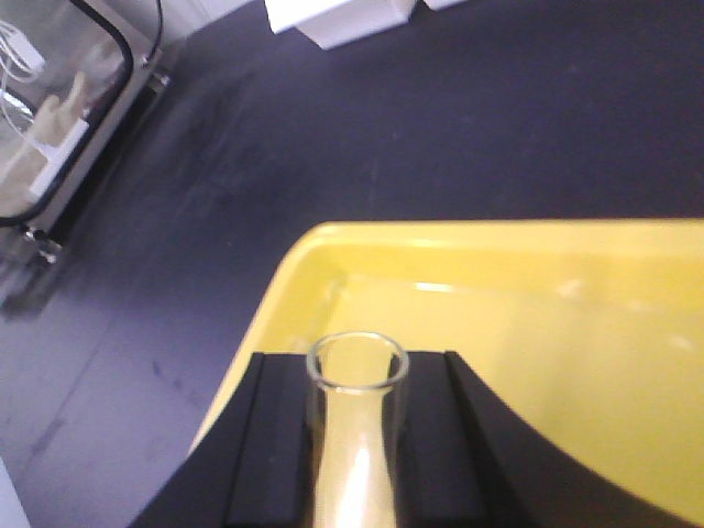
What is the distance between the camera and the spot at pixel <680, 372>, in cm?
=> 20.4 centimetres
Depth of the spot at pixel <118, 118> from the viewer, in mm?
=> 966 millimetres
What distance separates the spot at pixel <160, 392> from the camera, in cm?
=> 46.0 centimetres
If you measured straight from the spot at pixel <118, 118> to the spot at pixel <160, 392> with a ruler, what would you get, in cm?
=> 66.7 centimetres
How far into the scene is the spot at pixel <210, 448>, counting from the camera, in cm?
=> 8.4 centimetres
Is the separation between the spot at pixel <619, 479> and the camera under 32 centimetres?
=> yes
